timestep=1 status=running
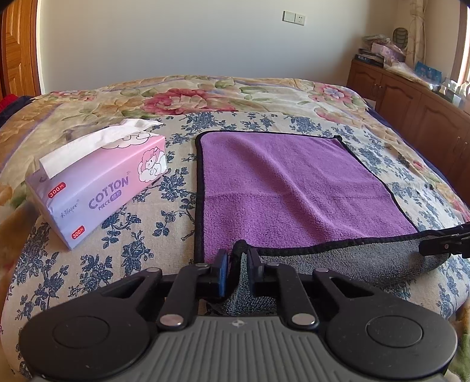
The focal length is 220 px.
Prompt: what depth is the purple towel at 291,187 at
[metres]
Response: 0.265

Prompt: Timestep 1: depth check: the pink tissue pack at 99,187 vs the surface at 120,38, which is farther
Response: surface at 120,38

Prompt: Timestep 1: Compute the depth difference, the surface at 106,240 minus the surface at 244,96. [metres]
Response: -0.520

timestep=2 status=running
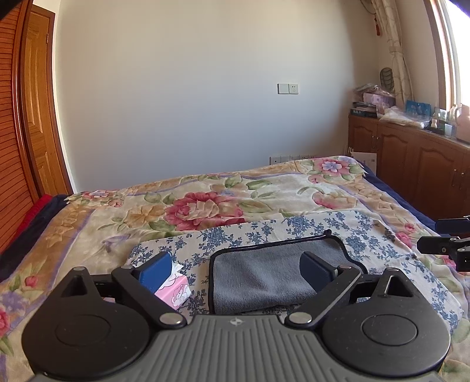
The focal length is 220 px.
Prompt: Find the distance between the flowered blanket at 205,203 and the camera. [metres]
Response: 0.804

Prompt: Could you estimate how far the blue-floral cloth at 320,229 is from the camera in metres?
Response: 0.564

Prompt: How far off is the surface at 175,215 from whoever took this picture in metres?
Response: 0.737

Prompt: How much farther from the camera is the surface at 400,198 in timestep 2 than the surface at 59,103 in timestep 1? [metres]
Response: 0.185

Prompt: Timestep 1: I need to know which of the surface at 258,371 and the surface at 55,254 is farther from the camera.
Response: surface at 55,254

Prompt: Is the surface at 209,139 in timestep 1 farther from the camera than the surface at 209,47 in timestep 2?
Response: no

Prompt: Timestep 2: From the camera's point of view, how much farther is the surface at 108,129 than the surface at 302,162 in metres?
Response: 0.455

